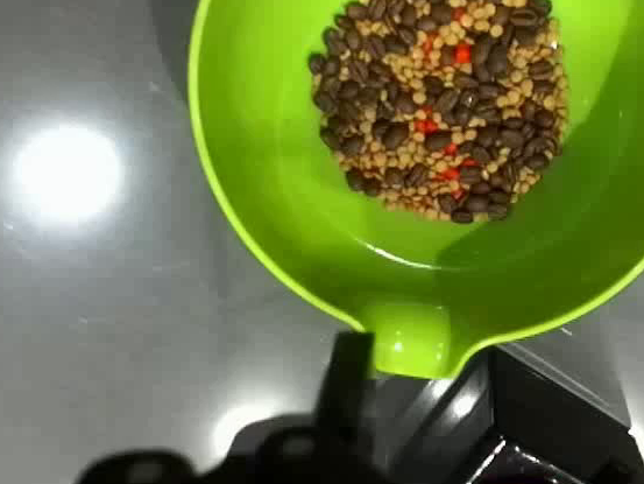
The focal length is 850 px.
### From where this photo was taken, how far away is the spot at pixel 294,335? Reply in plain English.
It's roughly 44.5 cm from the lens.

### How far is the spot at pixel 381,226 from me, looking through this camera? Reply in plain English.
Close to 40.4 cm.

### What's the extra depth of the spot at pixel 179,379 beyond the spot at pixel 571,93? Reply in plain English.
9.7 cm, approximately.

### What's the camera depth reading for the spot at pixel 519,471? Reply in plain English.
36.7 cm.

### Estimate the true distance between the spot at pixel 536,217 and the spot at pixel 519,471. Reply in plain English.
Estimated: 11.6 cm.

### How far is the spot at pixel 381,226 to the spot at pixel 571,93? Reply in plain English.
Estimated: 10.6 cm.

